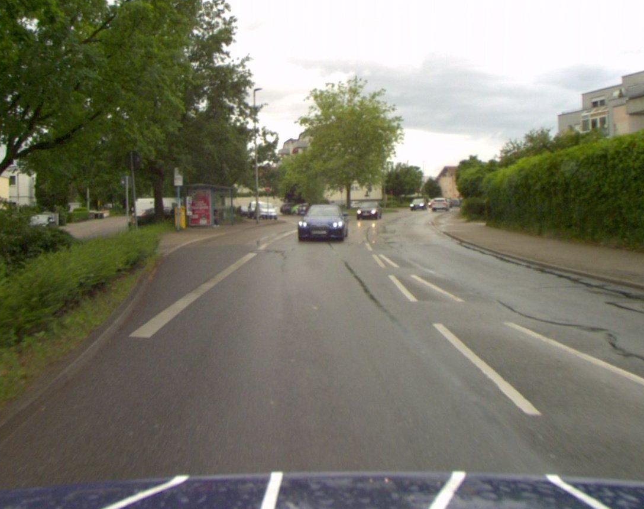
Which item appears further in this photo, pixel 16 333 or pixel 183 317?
pixel 183 317

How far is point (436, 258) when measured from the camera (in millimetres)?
15904

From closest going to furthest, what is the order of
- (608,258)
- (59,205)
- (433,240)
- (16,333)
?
(16,333) → (608,258) → (433,240) → (59,205)

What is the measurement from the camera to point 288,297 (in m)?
9.45

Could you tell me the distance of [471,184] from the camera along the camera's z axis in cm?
4286

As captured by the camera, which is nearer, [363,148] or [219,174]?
[219,174]

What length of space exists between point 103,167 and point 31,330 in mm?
22431

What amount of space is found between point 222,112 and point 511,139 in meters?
28.2

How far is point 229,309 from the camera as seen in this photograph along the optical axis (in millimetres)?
8374

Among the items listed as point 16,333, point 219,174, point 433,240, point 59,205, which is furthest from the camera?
point 59,205

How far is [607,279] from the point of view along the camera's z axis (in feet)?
36.9

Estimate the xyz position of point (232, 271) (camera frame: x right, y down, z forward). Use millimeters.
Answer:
(-2204, 376, 12851)

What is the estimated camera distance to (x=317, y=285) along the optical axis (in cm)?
1076

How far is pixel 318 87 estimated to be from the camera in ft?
238

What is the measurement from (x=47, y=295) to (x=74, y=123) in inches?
471

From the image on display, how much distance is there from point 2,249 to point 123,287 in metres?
2.15

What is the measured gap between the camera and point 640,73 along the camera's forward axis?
56.5 meters

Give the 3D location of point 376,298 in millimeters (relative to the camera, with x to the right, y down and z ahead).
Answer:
(881, 724, 9476)

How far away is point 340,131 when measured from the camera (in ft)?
224

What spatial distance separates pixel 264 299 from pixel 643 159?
35.0 ft

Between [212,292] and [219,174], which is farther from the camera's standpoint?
[219,174]

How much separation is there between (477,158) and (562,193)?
32.2 m

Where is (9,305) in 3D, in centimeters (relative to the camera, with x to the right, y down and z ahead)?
(-295, 47, 487)
